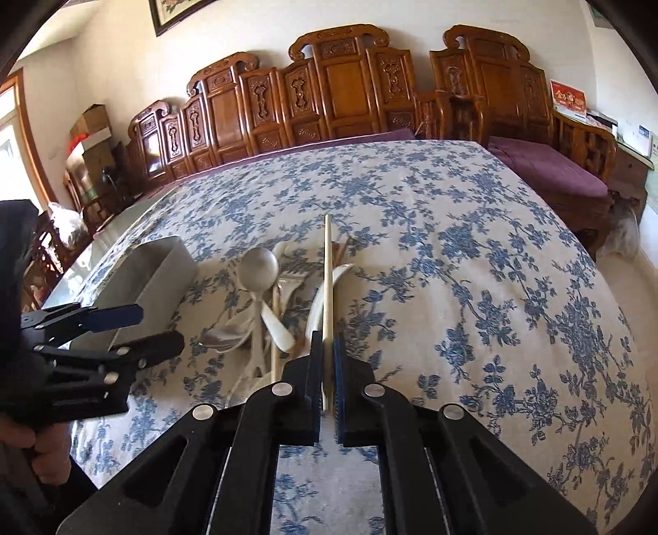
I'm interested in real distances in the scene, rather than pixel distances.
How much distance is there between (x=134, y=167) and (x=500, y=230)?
2281mm

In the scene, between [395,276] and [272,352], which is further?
[395,276]

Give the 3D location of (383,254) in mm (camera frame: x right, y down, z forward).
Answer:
(60, -25, 267)

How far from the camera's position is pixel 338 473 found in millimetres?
125

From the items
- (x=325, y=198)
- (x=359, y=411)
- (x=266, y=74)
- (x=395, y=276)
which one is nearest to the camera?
(x=359, y=411)

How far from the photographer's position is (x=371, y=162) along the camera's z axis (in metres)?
0.48

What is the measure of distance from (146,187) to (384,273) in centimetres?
206.3

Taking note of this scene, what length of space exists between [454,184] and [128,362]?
0.46 m

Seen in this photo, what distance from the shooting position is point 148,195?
139.9 centimetres

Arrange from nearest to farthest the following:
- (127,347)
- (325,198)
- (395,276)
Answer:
(127,347)
(395,276)
(325,198)

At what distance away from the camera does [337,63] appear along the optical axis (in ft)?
3.07

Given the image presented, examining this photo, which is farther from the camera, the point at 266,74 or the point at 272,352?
the point at 266,74

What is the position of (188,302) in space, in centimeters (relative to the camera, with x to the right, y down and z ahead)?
(-16.8, 3.0, 27.4)

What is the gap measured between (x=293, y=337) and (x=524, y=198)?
40.2 cm

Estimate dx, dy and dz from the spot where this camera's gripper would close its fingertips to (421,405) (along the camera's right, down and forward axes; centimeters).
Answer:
(6.2, 4.9, 1.8)

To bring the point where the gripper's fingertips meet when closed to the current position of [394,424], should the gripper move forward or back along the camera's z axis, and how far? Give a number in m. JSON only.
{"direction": "back", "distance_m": 0.069}

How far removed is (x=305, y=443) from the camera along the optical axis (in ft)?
0.21

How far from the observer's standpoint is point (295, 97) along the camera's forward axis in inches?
42.30

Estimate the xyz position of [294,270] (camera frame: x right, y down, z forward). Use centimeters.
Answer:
(-3.6, -0.8, 27.7)

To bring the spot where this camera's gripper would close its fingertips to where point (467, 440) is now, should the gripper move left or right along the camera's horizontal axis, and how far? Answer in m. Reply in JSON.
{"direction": "right", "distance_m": 0.038}

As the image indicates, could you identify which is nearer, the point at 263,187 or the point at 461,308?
the point at 461,308

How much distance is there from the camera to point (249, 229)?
36.8 cm

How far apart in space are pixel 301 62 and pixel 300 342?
1398 millimetres

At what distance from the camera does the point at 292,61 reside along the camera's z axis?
0.98m

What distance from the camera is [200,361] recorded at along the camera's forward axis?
8.17 inches

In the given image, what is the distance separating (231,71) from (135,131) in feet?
3.17

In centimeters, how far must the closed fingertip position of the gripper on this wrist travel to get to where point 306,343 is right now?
7.6
